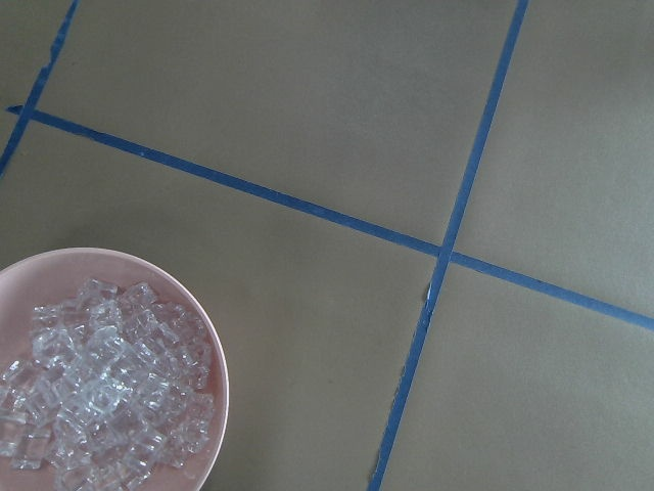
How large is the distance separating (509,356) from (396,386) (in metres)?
0.10

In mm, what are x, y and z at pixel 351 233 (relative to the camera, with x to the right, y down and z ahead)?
(22, -9, 431)

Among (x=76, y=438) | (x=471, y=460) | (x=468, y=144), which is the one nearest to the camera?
(x=76, y=438)

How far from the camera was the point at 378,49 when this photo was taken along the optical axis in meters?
0.46

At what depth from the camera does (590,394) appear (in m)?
0.42

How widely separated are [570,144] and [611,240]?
0.10 meters

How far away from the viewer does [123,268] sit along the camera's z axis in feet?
1.18

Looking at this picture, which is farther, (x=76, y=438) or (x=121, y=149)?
(x=121, y=149)

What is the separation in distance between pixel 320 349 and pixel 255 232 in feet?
0.39

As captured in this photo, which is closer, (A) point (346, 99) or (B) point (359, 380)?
(B) point (359, 380)

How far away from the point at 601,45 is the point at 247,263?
0.41m

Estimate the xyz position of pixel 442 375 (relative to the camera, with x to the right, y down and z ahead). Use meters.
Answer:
(0.103, 0.117, 0.418)

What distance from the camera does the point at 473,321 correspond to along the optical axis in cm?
42.5

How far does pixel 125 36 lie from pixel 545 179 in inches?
16.56

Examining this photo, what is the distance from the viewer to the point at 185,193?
16.92 inches

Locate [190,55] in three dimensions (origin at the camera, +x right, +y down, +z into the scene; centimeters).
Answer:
(-13.0, -17.8, 44.7)

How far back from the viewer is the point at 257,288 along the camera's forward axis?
0.42 m

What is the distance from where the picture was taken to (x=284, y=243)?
16.83 inches

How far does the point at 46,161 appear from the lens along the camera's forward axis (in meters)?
0.43

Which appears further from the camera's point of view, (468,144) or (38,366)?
(468,144)

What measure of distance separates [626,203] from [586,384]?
17.4 centimetres

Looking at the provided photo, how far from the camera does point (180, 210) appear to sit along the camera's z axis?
0.43 m

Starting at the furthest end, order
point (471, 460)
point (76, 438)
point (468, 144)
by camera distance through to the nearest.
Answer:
point (468, 144)
point (471, 460)
point (76, 438)
